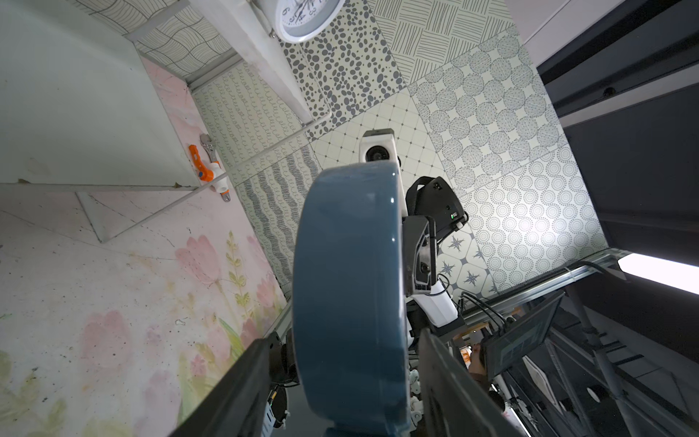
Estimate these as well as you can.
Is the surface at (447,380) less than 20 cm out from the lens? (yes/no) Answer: Yes.
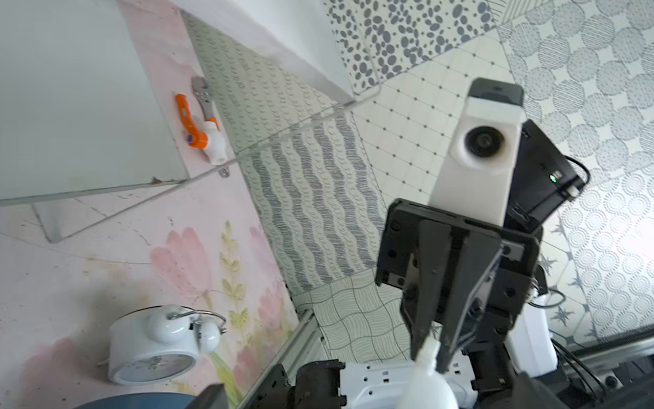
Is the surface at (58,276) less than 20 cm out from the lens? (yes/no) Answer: No.
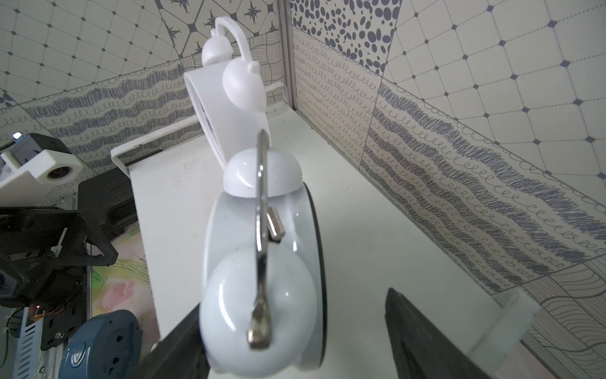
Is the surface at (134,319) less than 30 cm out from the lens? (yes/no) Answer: No.
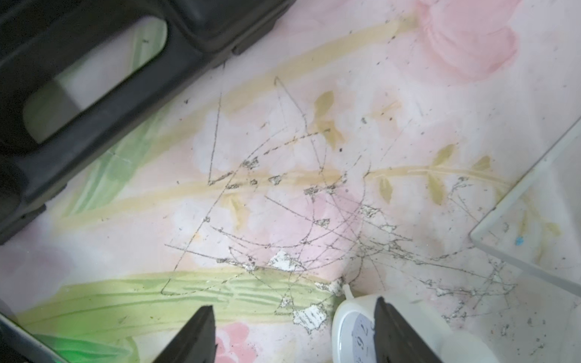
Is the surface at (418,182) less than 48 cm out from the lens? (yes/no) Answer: Yes.
